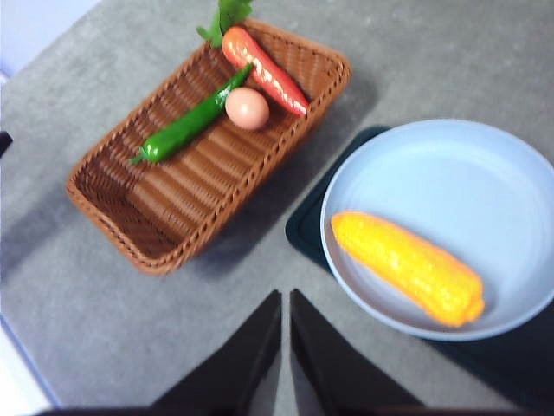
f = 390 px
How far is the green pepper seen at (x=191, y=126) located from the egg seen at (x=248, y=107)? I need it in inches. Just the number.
2.9
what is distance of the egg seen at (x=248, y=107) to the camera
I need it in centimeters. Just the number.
42.2
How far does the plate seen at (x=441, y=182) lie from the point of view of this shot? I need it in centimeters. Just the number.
37.2
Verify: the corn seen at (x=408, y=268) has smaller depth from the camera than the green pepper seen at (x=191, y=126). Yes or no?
yes
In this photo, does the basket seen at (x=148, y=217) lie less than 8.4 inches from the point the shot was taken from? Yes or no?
no
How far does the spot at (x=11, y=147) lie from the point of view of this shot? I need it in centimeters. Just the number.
58.1
